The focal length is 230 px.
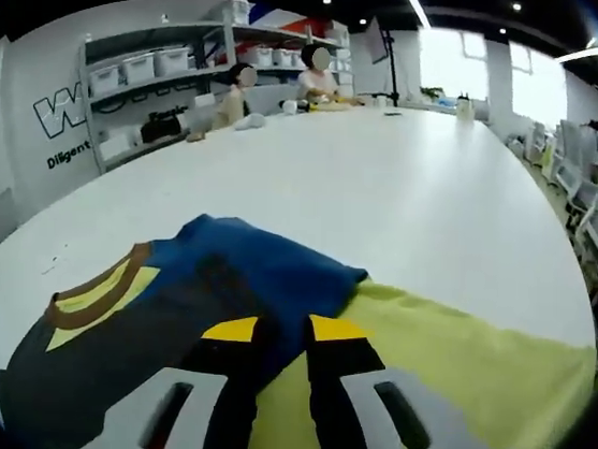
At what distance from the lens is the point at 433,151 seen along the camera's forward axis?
0.402 meters

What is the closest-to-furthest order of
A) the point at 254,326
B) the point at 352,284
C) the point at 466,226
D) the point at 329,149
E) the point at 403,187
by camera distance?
1. the point at 254,326
2. the point at 352,284
3. the point at 466,226
4. the point at 403,187
5. the point at 329,149

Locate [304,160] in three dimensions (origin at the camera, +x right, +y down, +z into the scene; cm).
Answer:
(1.0, -11.2, 38.9)

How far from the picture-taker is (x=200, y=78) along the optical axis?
2.078m

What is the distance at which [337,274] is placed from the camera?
0.138 meters

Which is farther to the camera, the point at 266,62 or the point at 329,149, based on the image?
the point at 266,62

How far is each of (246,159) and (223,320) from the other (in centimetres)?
36.9

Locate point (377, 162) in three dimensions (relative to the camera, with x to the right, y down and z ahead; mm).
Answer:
(131, -101, 354)

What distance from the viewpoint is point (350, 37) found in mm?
4057

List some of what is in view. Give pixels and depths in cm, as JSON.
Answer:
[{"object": "shirt", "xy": [208, 315], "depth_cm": 12.8}, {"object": "big white table", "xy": [368, 196], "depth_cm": 25.5}, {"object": "yellow mat", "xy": [445, 366], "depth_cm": 8.6}]

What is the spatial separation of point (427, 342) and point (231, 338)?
0.105m

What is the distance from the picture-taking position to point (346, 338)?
0.272 feet

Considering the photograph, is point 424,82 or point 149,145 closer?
point 149,145

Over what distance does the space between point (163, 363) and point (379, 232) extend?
19.4cm

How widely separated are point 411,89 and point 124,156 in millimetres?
5609

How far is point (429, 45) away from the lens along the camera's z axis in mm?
3313

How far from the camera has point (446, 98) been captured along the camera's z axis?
264.0cm

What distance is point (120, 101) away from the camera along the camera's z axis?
60.12 inches
